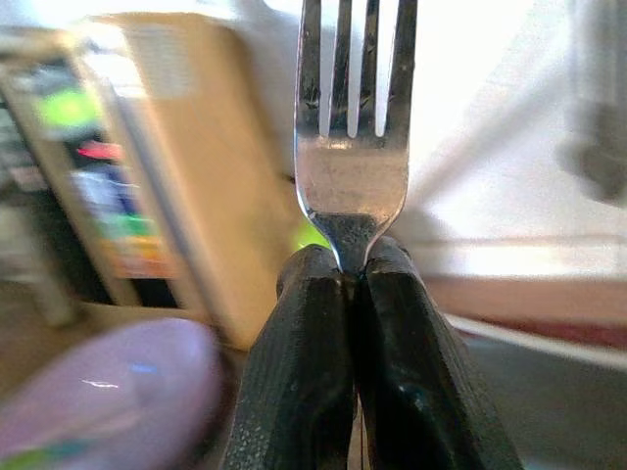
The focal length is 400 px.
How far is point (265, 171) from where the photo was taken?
373 millimetres

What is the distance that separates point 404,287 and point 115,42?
0.870 feet

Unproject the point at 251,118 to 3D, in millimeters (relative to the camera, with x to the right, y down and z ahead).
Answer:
(-56, -102, 357)

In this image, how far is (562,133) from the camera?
11.95 inches

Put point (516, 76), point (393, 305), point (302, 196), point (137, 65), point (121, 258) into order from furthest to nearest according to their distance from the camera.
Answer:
point (121, 258)
point (516, 76)
point (137, 65)
point (302, 196)
point (393, 305)

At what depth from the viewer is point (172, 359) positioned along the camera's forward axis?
11.65 inches

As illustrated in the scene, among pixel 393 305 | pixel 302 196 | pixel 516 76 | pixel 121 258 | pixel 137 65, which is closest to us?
pixel 393 305

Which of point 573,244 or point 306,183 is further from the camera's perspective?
point 573,244

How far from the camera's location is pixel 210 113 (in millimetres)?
305

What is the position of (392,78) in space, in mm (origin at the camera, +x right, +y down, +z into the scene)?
(20, -38, 98)

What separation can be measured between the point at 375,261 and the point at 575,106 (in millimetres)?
291

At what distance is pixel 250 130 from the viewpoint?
353 mm

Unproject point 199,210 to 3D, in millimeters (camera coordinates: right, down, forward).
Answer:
(-85, -16, 295)

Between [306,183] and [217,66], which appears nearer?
[306,183]

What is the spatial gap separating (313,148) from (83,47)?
0.803 ft

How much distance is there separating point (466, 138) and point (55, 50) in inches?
12.60

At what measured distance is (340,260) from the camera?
3.62 inches

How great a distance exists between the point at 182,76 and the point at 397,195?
0.24 meters

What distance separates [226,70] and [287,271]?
282mm

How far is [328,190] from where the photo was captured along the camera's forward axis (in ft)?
0.32

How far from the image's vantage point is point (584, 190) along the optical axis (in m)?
0.31

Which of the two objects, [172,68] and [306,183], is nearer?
[306,183]

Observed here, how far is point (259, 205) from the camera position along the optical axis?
356 mm
